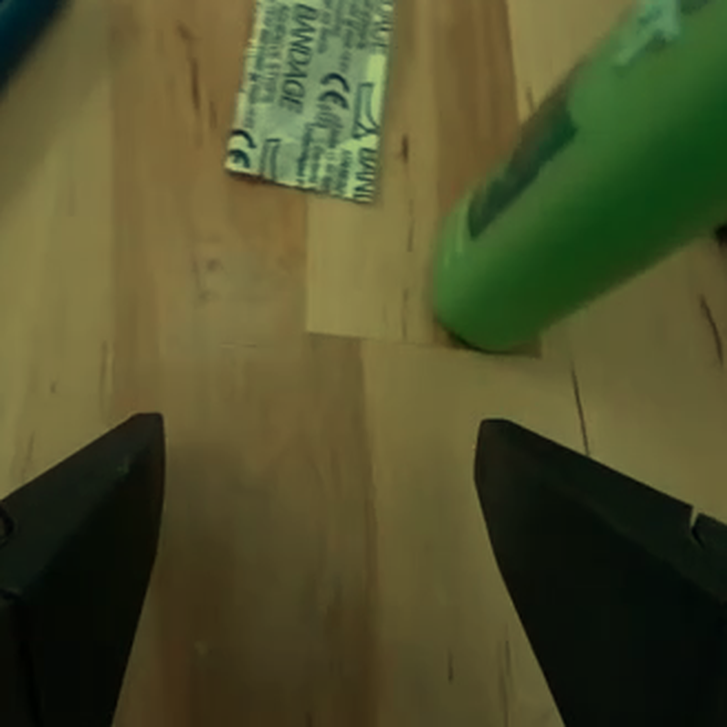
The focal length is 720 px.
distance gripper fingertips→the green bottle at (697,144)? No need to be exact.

About 6 cm

